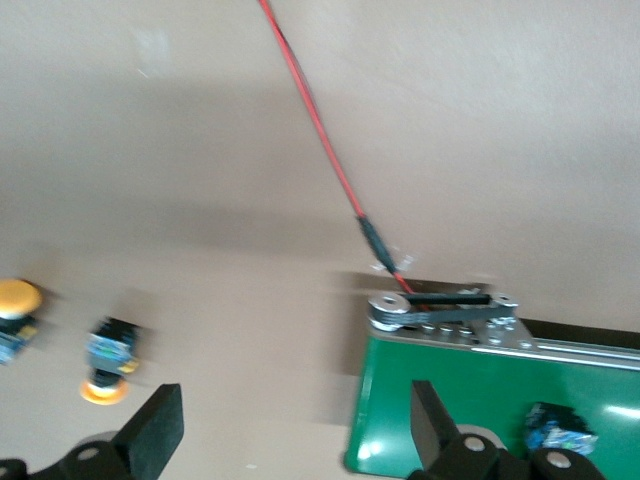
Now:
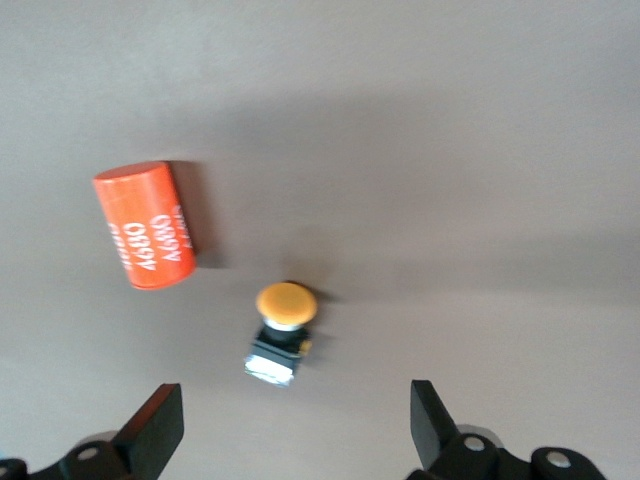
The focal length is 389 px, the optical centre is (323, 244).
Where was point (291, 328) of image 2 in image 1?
[12, 315]
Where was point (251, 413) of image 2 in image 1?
out of view
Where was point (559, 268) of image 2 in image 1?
[203, 290]
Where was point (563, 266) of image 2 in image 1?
[205, 289]
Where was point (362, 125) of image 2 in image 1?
[76, 180]
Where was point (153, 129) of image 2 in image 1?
out of view
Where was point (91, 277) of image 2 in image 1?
out of view
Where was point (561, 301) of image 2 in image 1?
[207, 311]
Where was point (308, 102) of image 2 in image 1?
[37, 157]
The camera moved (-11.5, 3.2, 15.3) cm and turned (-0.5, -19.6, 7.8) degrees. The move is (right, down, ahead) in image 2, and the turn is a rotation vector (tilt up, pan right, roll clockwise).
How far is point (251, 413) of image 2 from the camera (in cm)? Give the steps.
Same point in image 1: out of view, so can't triangulate
Depth by eye ≈ 36.1 cm
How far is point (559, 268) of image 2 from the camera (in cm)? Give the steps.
Same point in image 1: (203, 290)
Lens distortion: small
Corrected for the turn = (203, 290) rotated by (0.5, 19.6, -7.8) degrees = (346, 291)
Disparity in x = 346 − 559 = -213 px
Pixels from centre = 346 − 323 = 23 px
Depth = (focal length × move right − pixels from centre × move ahead) ÷ disparity = (389 × (-11.5) − 23 × 15.3) ÷ (-213) = (-4473.5 − 351.9) ÷ (-213) = -4825.4 ÷ (-213) = 22.7 cm
